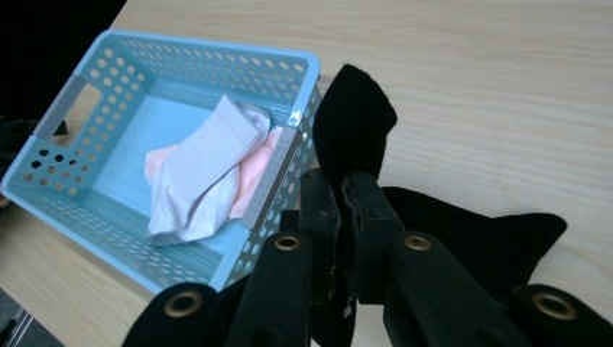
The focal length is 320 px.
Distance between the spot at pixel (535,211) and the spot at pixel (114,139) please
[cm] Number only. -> 45.5
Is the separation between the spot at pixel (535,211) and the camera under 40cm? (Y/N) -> Y
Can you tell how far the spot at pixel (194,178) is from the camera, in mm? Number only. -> 316
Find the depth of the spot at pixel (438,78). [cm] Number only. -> 29.8
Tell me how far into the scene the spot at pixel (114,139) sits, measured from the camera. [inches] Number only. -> 15.7
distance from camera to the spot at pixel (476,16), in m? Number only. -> 0.308
